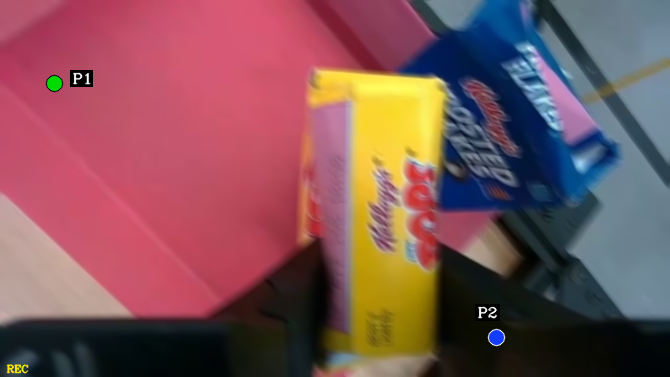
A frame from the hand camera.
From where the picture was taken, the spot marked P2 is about 61 millimetres away.
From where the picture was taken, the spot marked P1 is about 190 millimetres away.
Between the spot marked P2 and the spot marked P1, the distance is 245 millimetres.
